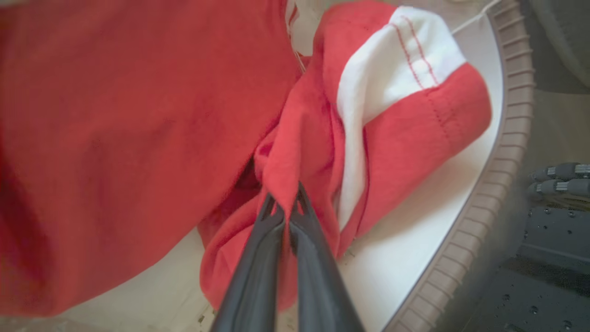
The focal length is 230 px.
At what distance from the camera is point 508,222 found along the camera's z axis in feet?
1.060

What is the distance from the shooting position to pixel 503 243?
0.314m

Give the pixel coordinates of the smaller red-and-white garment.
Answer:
[350, 115]

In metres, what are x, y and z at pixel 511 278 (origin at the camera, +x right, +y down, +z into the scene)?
(0.275, 0.150, 0.266)

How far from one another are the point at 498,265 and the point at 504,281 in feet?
0.100

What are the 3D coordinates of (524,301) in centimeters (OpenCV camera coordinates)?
(26.3, 16.2, 23.6)

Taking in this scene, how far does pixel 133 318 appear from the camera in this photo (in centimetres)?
14.4

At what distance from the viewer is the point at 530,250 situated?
0.908 feet

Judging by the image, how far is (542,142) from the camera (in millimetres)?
357

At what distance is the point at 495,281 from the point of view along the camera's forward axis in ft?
0.913

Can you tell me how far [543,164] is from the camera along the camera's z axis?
352mm

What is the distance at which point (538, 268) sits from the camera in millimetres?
256
